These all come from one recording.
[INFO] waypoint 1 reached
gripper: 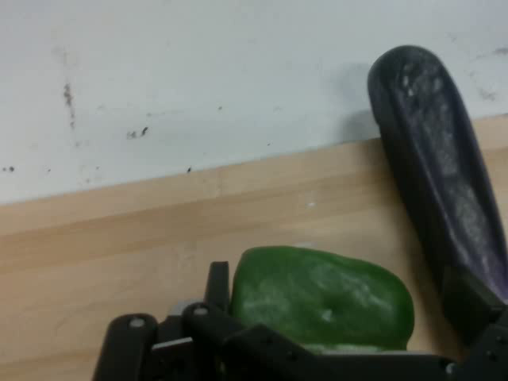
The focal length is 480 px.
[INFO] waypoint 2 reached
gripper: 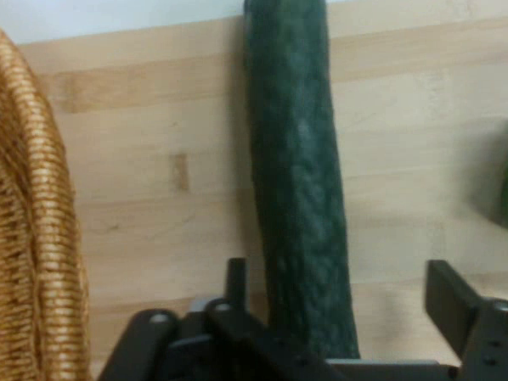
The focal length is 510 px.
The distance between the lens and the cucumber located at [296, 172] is 21 centimeters.
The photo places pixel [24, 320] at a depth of 23 centimeters.
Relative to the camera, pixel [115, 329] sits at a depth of 24 centimeters.
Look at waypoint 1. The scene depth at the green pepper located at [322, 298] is 18 centimeters.
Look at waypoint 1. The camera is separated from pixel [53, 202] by 29 centimeters.
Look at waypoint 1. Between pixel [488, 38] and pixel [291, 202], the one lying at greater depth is pixel [488, 38].
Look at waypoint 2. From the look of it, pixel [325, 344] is 19 centimeters from the camera.
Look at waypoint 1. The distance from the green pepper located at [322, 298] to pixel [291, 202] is 10 centimeters.
